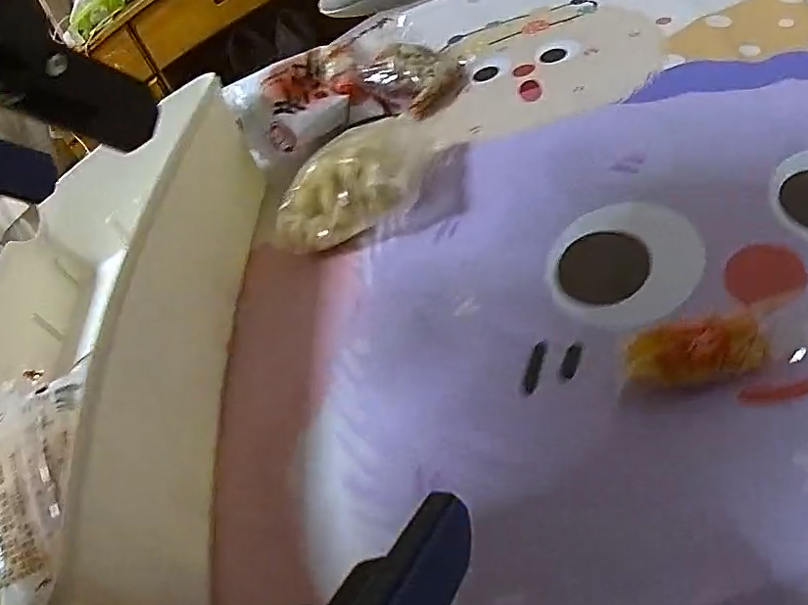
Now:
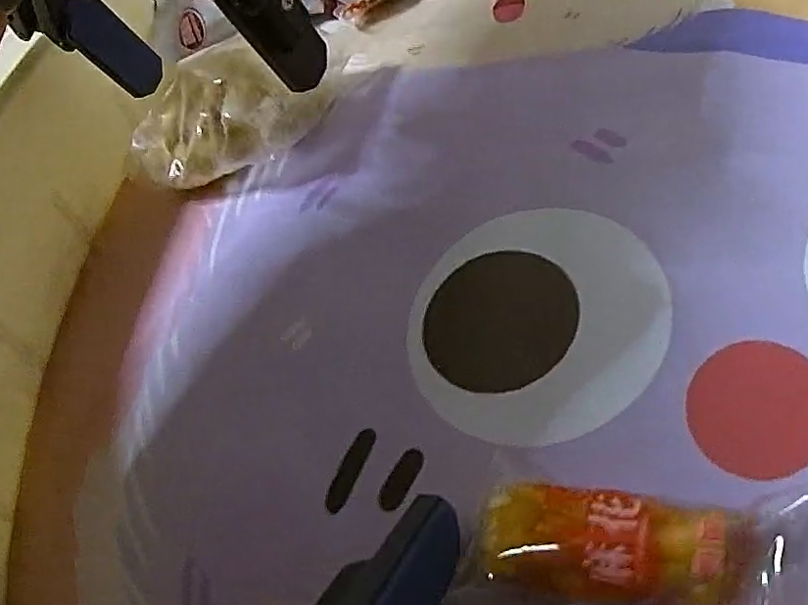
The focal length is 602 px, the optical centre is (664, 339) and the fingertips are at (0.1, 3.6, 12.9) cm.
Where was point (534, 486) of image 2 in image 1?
[652, 330]
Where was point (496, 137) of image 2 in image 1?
[559, 173]
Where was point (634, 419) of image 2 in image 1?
[697, 297]
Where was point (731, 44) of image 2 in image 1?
[691, 87]
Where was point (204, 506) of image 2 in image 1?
[423, 427]
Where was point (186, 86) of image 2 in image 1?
[323, 173]
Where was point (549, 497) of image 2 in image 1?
[662, 331]
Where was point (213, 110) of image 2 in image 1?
[349, 185]
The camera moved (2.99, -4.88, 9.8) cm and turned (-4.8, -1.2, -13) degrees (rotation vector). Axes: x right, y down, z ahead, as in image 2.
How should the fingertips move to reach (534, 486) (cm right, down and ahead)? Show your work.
Same point in image 1: (652, 330)
Lens distortion: small
With the camera's turn undone = (652, 330) rotated by (4.8, 1.2, 13) degrees = (673, 279)
Parallax in y = 279 - 486 = -207 px
Pixels from centre = 279 - 339 = -60 px
Depth = (focal length * move down - pixels from centre * move ahead) / parallax = (602 * (-4.88) - (-60) * 9.8) / (-207) = (-2937.76 - (-588)) / (-207) = -2349.76 / (-207) = 11.4 cm
Right of the camera: about -2.6 cm
Down from the camera: about 2.9 cm
Offset = (right, down, depth) - fingertips = (-2.6, 2.9, 11.4) - (0.1, 3.6, 12.9) = (-2.7, -0.7, -1.5) cm
Would the fingertips close on that exact spot? maybe
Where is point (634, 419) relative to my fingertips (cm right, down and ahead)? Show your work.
Same point in image 1: (697, 297)
Lens distortion: small
With the camera's turn undone = (697, 297) rotated by (4.8, 1.2, 13) degrees = (724, 256)
Parallax in y = 256 - 419 = -163 px
Pixels from centre = 256 - 339 = -83 px
Depth = (focal length * move down - pixels from centre * move ahead) / parallax = (602 * (-4.88) - (-83) * 9.8) / (-163) = (-2937.76 - (-813.4)) / (-163) = -2124.36 / (-163) = 13.0 cm
Right of the camera = (x - centre x) * depth / focal length = (634 - 664) * 13.0 / 602 = -0.6 cm
Down from the camera = (y - centre y) * depth / focal length = (419 - 339) * 13.0 / 602 = 1.7 cm
Offset = (right, down, depth) - fingertips = (-0.6, 1.7, 13.0) - (0.1, 3.6, 12.9) = (-0.7, -1.9, 0.1) cm
Would the fingertips close on that exact spot? maybe
